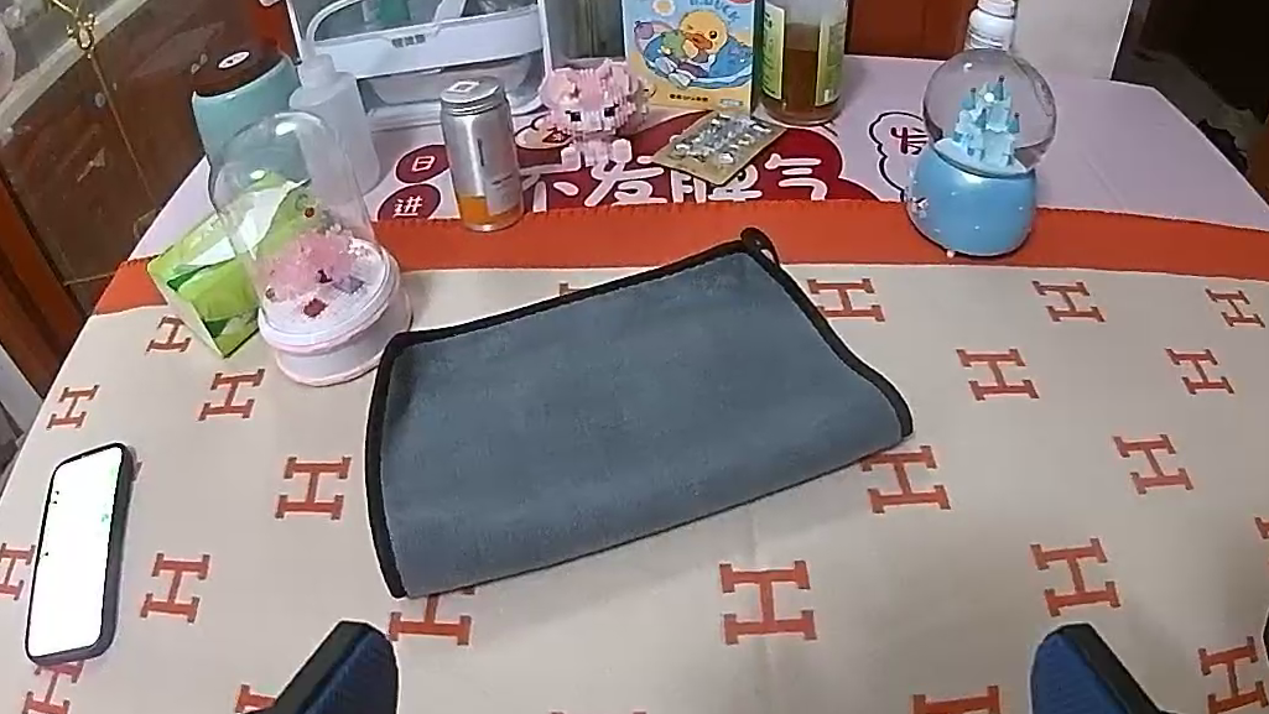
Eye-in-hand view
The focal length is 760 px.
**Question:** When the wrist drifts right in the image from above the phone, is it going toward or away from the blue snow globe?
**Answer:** toward

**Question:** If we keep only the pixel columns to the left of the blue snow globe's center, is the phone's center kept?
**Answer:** yes

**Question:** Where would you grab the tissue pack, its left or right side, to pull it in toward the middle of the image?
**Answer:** right

